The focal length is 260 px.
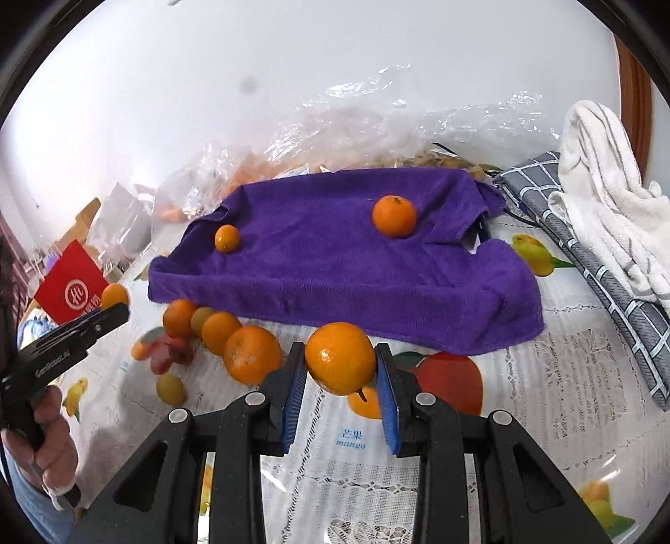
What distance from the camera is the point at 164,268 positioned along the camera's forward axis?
24.1 cm

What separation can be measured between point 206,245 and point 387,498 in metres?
0.324

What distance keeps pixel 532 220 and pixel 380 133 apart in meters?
0.229

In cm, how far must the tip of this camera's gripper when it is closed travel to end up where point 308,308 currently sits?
5.9

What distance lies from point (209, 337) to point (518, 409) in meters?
0.216

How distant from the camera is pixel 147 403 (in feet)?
0.529

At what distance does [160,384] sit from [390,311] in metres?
0.182

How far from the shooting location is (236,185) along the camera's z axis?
36.7 cm

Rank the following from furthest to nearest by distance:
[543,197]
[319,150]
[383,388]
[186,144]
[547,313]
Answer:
[186,144], [319,150], [543,197], [547,313], [383,388]

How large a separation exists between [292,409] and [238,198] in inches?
13.61

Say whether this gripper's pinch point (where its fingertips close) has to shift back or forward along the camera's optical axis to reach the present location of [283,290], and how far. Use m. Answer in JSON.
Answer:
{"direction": "forward", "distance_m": 0.049}

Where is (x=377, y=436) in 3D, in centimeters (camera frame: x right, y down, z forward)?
(2.1, 8.7, 12.6)

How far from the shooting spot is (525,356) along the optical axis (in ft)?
0.439

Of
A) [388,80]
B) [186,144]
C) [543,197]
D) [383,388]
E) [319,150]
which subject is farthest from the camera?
[186,144]

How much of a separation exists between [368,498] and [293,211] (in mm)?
315

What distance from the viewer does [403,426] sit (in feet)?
0.219

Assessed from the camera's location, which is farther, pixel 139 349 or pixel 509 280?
pixel 139 349

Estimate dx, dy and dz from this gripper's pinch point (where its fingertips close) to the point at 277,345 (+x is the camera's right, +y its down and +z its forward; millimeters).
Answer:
(-42, 5, 35)

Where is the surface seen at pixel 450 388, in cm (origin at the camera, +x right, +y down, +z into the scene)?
(6.7, 6.4, 13.6)

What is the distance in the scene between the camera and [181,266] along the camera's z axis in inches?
10.22

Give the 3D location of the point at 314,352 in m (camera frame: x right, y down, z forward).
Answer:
(-0.010, 0.029, 0.102)

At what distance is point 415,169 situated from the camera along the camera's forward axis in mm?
282

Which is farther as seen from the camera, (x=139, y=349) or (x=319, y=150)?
(x=319, y=150)

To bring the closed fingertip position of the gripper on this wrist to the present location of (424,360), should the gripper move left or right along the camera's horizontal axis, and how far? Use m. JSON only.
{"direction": "right", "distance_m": 0.053}

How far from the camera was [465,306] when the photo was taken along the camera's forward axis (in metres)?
0.139

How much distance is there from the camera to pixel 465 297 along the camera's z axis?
13.8cm

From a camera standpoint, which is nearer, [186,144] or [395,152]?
[395,152]
